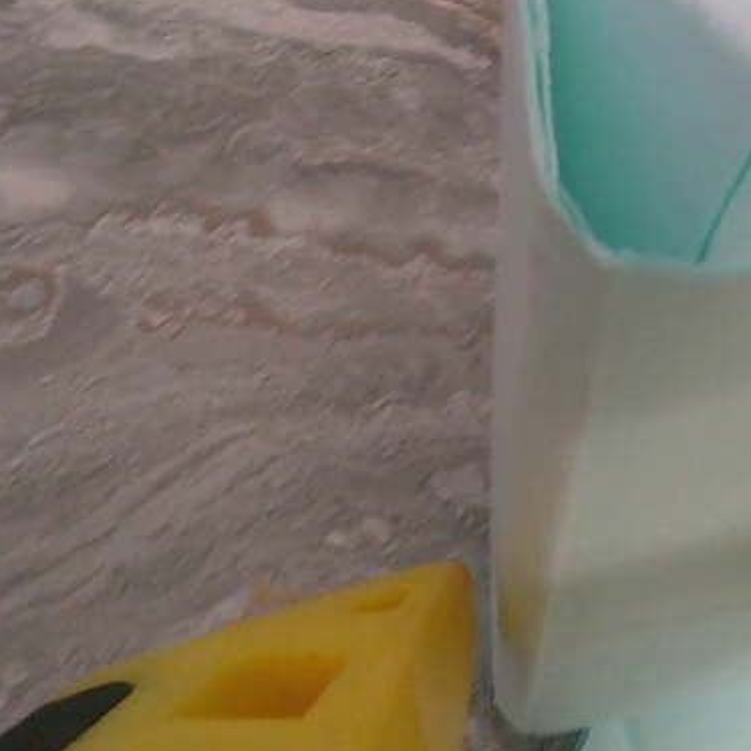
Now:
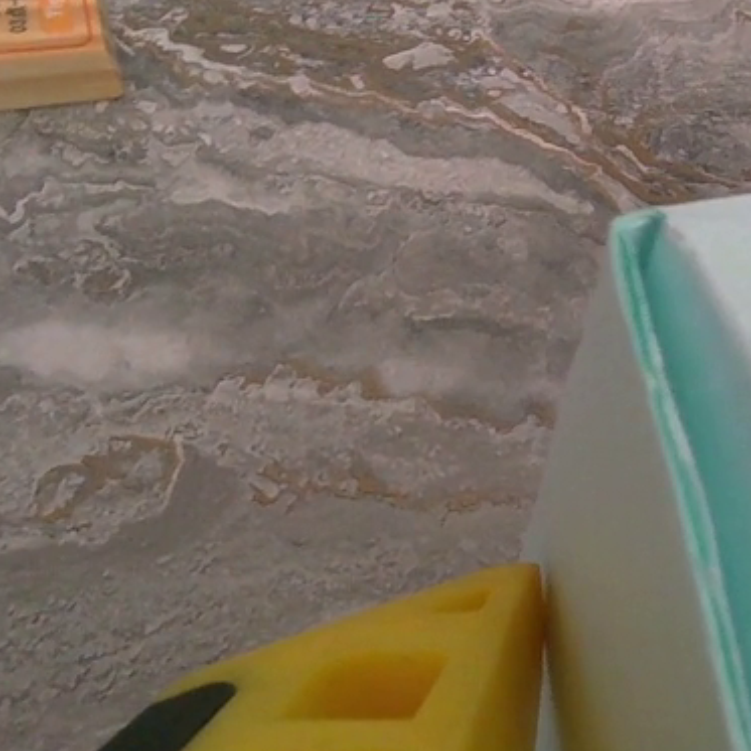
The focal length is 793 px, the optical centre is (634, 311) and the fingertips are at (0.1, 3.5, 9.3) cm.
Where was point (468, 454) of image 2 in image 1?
[357, 287]
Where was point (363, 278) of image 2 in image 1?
[251, 124]
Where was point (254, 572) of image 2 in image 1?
[139, 392]
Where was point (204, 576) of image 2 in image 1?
[87, 395]
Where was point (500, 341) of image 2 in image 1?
[391, 184]
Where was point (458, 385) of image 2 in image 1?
[348, 224]
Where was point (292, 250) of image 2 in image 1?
[177, 96]
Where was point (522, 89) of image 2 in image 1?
out of view
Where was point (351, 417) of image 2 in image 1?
[238, 252]
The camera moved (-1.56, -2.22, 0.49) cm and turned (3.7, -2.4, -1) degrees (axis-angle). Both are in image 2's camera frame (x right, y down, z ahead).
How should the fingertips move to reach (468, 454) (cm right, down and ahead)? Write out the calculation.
Match in image 1: (357, 287)
Lens distortion: small
Corrected for the turn = (357, 287) rotated by (-3.7, 2.4, 1) degrees = (394, 334)
Shift in y = 334 - 454 = -120 px
Pixels from centre = 334 - 311 = 23 px
Depth = (focal length · move down - pixels from centre · move ahead) / shift = (793 · (-2.22) - 23 · 0.49) / (-120) = (-1760.46 - 11.27) / (-120) = -1771.73 / (-120) = 14.8 cm
Right of the camera = (x - centre x) · depth / focal length = (468 - 634) · 14.8 / 793 = -3.1 cm
Down from the camera = (y - centre y) · depth / focal length = (454 - 311) · 14.8 / 793 = 2.7 cm
From the fingertips = (right, down, depth) - fingertips = (-3.1, 2.7, 14.8) - (0.1, 3.5, 9.3) = (-3.2, -0.8, 5.5) cm
Between the fingers? no
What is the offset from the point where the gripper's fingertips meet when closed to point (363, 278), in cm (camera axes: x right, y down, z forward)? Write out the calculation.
Match in image 1: (251, 124)
Lens distortion: small
Corrected for the turn = (251, 124) rotated by (-3.7, 2.4, 1) degrees = (299, 174)
Shift in y = 174 - 278 = -104 px
Pixels from centre = 174 - 311 = -137 px
Depth = (focal length · move down - pixels from centre · move ahead) / shift = (793 · (-2.22) - (-137) · 0.49) / (-104) = (-1760.46 - (-67.13)) / (-104) = -1693.33 / (-104) = 16.3 cm
Right of the camera = (x - centre x) · depth / focal length = (363 - 634) · 16.3 / 793 = -5.6 cm
Down from the camera = (y - centre y) · depth / focal length = (278 - 311) · 16.3 / 793 = -0.7 cm
From the fingertips = (right, down, depth) - fingertips = (-5.6, -0.7, 16.3) - (0.1, 3.5, 9.3) = (-5.7, -4.2, 7.0) cm
Between the fingers? no
